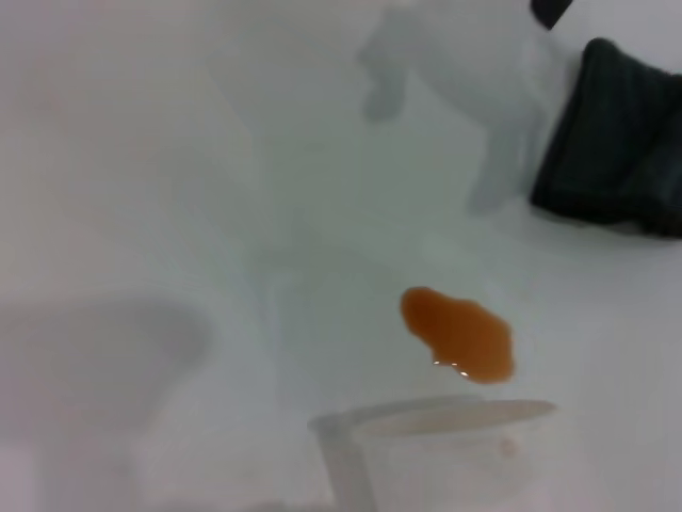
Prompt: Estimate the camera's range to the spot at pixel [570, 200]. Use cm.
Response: 29.4

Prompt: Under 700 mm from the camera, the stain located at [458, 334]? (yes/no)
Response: yes

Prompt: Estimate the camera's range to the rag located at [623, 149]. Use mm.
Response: 301

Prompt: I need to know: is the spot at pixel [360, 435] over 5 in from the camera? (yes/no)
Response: yes

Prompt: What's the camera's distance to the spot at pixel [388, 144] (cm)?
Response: 30.1

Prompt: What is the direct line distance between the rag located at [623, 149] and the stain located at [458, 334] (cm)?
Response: 11.6

